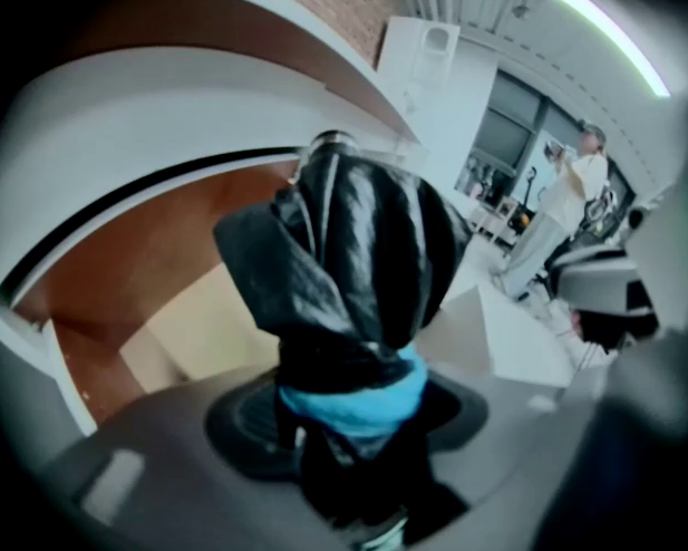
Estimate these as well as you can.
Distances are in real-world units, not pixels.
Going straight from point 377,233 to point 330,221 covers 0.8 inches.
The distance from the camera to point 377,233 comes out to 2.8 inches.
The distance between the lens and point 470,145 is 64.9 inches.
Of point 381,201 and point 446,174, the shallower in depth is point 381,201.
